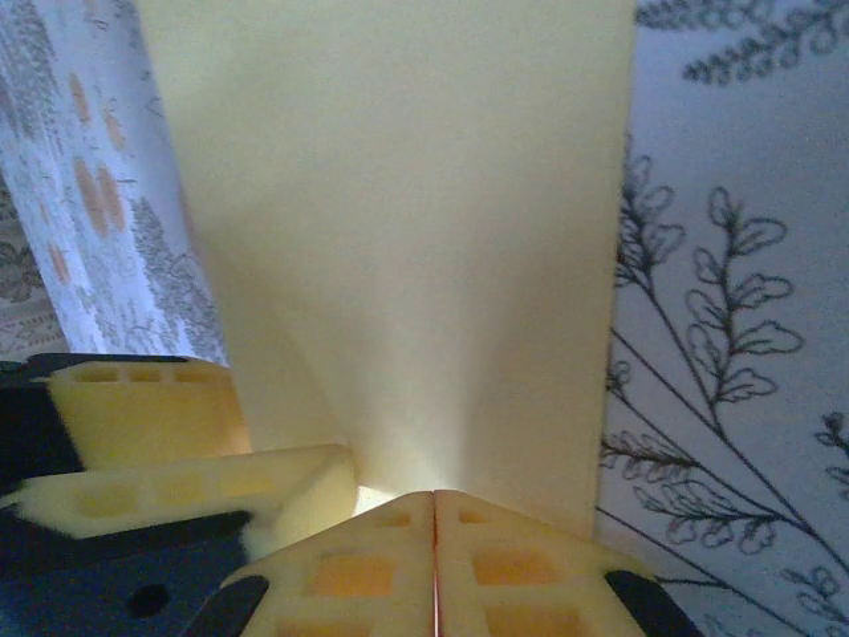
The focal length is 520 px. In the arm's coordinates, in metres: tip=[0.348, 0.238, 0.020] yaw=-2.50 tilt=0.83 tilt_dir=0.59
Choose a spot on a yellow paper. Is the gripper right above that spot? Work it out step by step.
Yellow paper: pixel (399, 165)
Spot straight below the gripper: (463, 495)
Error right in the picture ≈ -0.014 m
Error up in the picture ≈ 0.059 m
Picture right, in the arm's axes = (cos(yaw), sin(yaw)) = (cos(-2.50), sin(-2.50)) = (-0.801, -0.598)
Picture up, in the arm's axes = (-sin(yaw), cos(yaw)) = (0.598, -0.801)
Move = error right * picture right + error up * picture up = -0.014 * (-0.801, -0.598) + 0.059 * (0.598, -0.801) = (0.046, -0.039) m
New position = tip + move = (0.348, 0.238) + (0.046, -0.039) = (0.394, 0.199) m
Distance to move = sqrt(0.046^2 + (-0.039)^2) = 0.060 m
Lined up (within 0.02 m)? 0.060 >= 0.02, so no
